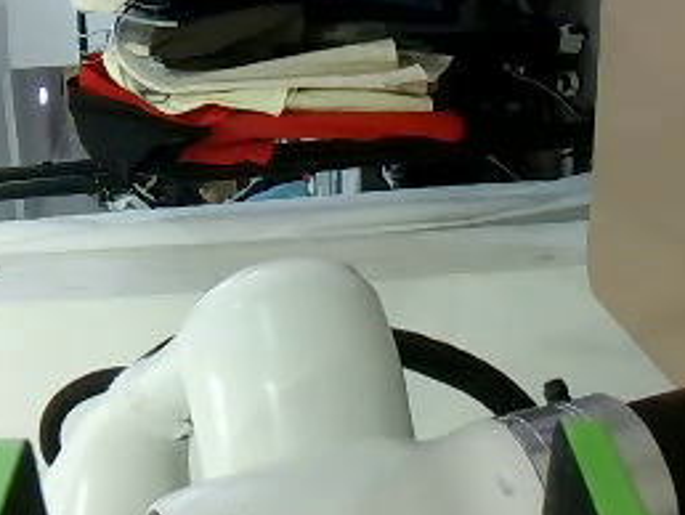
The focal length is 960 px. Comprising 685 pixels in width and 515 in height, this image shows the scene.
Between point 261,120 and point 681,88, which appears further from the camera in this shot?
point 261,120

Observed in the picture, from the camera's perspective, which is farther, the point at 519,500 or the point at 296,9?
the point at 296,9

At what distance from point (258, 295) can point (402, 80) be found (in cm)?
162.9

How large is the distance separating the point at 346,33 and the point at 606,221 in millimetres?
1105

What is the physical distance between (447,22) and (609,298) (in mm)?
1132

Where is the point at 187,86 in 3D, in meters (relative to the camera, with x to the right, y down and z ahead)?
(-0.309, -0.341, 1.883)

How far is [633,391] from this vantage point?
2152 mm

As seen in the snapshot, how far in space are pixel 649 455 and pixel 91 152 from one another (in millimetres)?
1895

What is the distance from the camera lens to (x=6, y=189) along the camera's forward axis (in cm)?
208.1

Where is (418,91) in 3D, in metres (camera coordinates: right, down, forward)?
(0.163, -0.353, 2.033)

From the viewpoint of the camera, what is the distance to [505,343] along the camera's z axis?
2028 millimetres

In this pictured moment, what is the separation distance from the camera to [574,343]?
206.6 centimetres

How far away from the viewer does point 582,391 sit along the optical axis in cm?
211.7

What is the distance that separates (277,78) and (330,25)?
0.505 feet

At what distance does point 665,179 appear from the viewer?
810mm

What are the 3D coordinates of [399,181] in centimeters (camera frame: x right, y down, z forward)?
(15.2, -19.9, 254.2)

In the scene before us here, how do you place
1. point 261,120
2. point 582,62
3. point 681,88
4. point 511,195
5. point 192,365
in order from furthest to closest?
point 582,62 > point 511,195 > point 261,120 > point 681,88 > point 192,365

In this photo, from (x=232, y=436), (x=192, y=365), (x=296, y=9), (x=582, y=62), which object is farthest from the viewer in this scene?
(x=582, y=62)

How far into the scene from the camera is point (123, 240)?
2.178 m

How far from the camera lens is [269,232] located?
2210 mm

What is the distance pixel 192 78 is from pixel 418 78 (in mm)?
473

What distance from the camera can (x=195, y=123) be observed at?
79.17 inches
